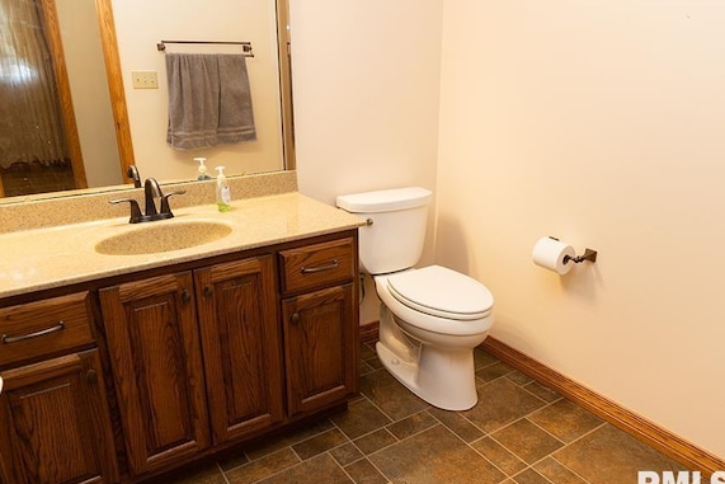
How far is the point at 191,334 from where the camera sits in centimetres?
159

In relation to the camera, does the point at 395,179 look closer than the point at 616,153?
No

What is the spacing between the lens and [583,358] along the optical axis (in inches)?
83.2

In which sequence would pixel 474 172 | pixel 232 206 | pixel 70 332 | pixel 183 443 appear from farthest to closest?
1. pixel 474 172
2. pixel 232 206
3. pixel 183 443
4. pixel 70 332

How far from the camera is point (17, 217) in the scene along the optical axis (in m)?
1.71

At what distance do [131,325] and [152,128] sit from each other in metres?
0.80

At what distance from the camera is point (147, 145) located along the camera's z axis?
191 centimetres

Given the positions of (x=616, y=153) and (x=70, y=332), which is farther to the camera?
(x=616, y=153)

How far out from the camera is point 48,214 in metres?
1.75

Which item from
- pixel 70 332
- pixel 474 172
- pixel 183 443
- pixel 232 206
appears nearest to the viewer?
pixel 70 332

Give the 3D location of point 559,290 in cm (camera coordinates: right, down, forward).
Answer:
(82, 20, 215)

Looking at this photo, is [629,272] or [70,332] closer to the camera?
[70,332]

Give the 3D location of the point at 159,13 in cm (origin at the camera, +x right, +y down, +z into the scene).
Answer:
(-73, -82, 184)

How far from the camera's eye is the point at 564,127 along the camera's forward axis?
6.58ft

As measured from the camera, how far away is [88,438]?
4.91 feet

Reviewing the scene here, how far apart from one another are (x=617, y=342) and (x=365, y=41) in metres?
1.62

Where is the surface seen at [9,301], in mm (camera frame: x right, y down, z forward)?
(-897, 152, 1298)

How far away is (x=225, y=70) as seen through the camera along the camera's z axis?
2.00 m

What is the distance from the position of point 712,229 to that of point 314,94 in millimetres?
1548

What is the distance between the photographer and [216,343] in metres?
1.65

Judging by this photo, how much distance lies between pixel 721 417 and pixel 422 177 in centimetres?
156

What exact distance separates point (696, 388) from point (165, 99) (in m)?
2.14

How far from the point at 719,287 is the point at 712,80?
0.64 m
